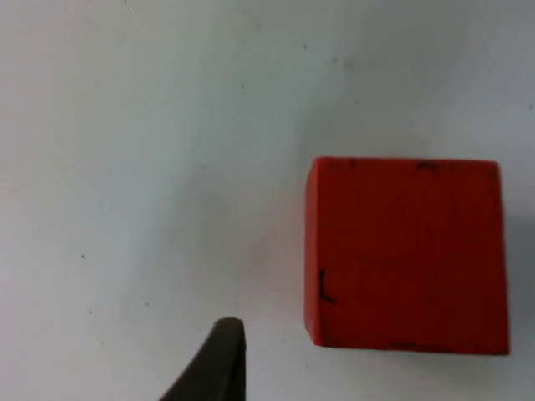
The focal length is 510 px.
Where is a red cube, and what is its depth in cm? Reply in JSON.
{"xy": [405, 256], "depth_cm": 12.8}
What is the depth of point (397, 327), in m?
0.125
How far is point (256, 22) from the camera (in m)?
0.190
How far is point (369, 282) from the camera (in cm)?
12.7
